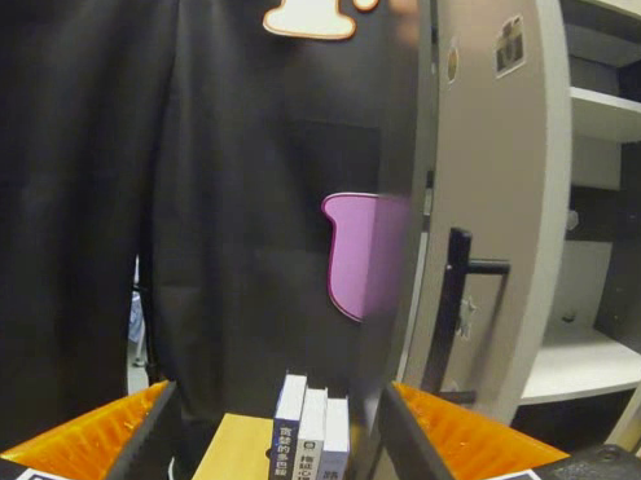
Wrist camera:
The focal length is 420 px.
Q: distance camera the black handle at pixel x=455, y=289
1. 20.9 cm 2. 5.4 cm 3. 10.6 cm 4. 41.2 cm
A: 1.
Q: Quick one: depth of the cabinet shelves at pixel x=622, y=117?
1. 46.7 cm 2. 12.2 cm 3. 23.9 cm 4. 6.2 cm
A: 1.
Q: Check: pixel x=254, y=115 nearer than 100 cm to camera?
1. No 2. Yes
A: 2.
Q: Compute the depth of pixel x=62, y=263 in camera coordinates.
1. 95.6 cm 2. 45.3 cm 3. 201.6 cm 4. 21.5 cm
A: 2.
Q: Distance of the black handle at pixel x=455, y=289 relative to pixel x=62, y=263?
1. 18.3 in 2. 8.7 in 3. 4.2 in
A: 1.
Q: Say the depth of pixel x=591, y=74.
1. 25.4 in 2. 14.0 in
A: 1.
